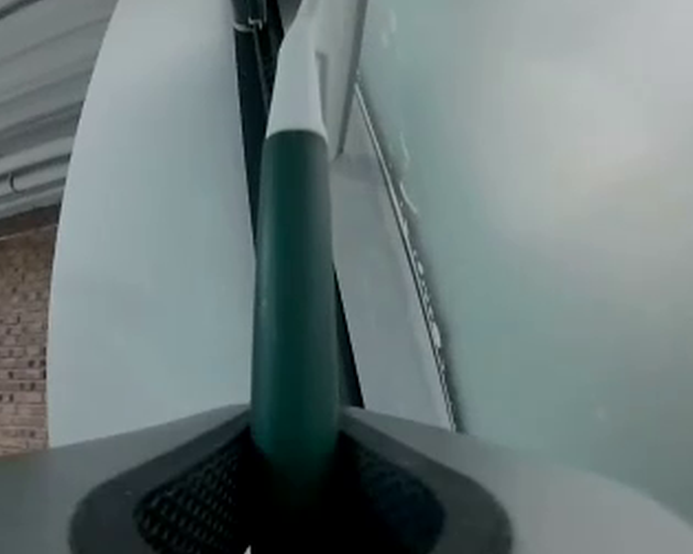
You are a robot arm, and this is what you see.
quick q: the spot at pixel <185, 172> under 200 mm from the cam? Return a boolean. false
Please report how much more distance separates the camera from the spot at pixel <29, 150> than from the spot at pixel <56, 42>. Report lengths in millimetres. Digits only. 153
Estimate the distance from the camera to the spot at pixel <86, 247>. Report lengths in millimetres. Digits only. 293
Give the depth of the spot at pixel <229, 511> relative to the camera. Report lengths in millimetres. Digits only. 79
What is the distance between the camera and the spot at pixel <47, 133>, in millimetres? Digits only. 1246
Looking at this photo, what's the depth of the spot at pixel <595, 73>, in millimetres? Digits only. 88
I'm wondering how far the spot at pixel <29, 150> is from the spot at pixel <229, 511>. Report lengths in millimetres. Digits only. 1865
